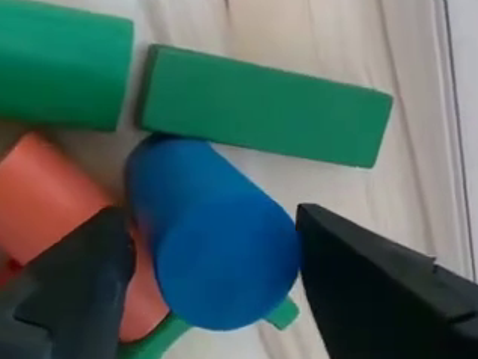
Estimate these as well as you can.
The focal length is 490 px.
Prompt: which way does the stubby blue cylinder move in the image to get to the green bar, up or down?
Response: up

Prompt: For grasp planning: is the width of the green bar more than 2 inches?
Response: no

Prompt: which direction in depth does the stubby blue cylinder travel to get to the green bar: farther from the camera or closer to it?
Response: farther

